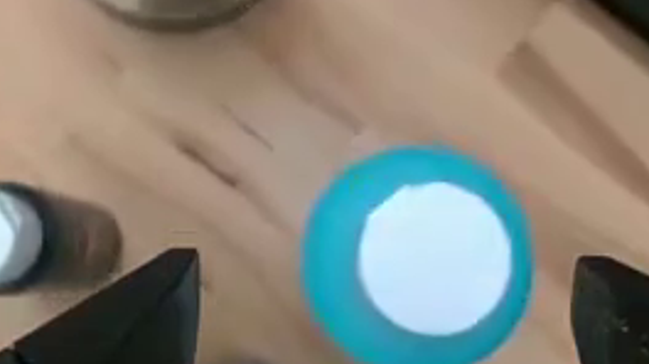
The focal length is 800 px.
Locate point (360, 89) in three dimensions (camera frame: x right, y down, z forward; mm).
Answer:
(14, -36, 312)

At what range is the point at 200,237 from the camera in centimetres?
30.6

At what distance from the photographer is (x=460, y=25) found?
0.315m

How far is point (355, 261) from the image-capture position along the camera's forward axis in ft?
0.479

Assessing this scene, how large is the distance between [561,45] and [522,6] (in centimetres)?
2.2

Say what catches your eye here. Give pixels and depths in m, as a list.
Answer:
- teal bottle (419, 257): 0.145 m

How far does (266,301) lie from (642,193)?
0.150 metres

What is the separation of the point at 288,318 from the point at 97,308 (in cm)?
22.1

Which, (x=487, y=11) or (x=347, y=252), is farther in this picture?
(x=487, y=11)

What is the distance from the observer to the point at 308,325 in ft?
0.993

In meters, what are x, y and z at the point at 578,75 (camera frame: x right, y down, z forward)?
(0.100, -0.042, 0.312)

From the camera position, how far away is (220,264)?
305 mm

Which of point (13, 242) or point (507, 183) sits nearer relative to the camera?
point (13, 242)

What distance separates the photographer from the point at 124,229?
12.07 inches

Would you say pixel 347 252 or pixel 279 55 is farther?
pixel 279 55

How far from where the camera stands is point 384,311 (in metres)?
0.144

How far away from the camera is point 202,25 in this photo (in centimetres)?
31.4

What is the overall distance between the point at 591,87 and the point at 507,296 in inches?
7.51
